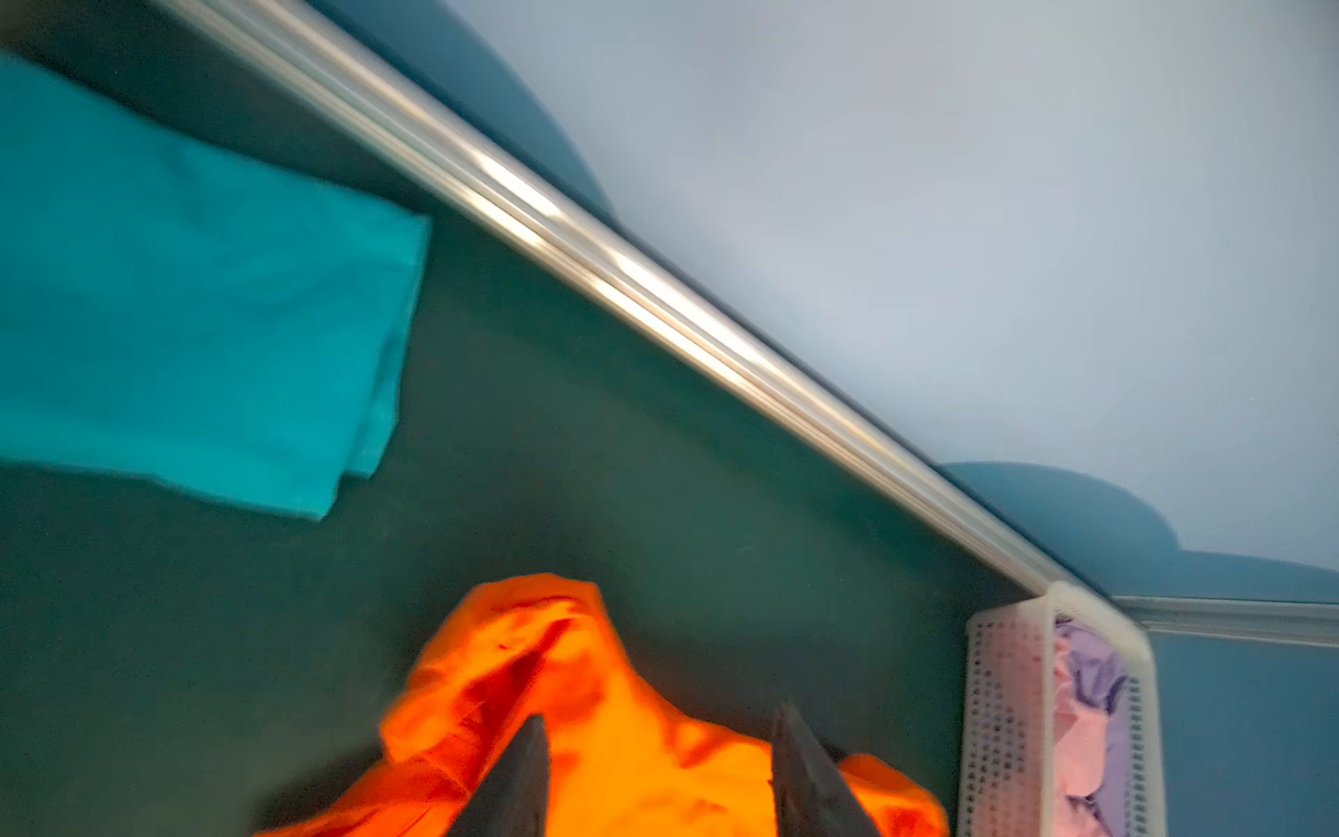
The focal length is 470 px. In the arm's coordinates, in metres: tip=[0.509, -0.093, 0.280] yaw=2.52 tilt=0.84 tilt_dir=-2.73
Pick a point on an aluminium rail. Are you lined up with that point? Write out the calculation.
Aluminium rail: pixel (653, 290)
Going straight down, the gripper lands at: (465, 604)
Gap right in the picture ~ 0.099 m
Gap up in the picture ~ 0.205 m
Picture right, in the arm's axes = (cos(yaw), sin(yaw)) = (cos(2.52), sin(2.52)) = (-0.813, 0.582)
Picture up, in the arm's axes = (-sin(yaw), cos(yaw)) = (-0.582, -0.813)
Move = gap right * picture right + gap up * picture up = 0.099 * (-0.813, 0.582) + 0.205 * (-0.582, -0.813) = (-0.200, -0.109) m
Target = tip + move = (0.509, -0.093) + (-0.200, -0.109) = (0.309, -0.202) m
Length of the move = sqrt((-0.200)**2 + (-0.109)**2) = 0.228 m
Lined up (within 0.02 m)? 0.228 >= 0.02, so no
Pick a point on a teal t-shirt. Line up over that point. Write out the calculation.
Teal t-shirt: pixel (196, 340)
Going straight down, the gripper lands at: (465, 604)
Gap right in the picture ~ -0.150 m
Gap up in the picture ~ 0.136 m
Picture right, in the arm's axes = (cos(yaw), sin(yaw)) = (cos(2.52), sin(2.52)) = (-0.813, 0.582)
Picture up, in the arm's axes = (-sin(yaw), cos(yaw)) = (-0.582, -0.813)
Move = gap right * picture right + gap up * picture up = -0.150 * (-0.813, 0.582) + 0.136 * (-0.582, -0.813) = (0.043, -0.198) m
Target = tip + move = (0.509, -0.093) + (0.043, -0.198) = (0.552, -0.291) m
Length of the move = sqrt(0.043**2 + (-0.198)**2) = 0.203 m
Lined up to begin with (within 0.02 m)? 0.203 >= 0.02, so no
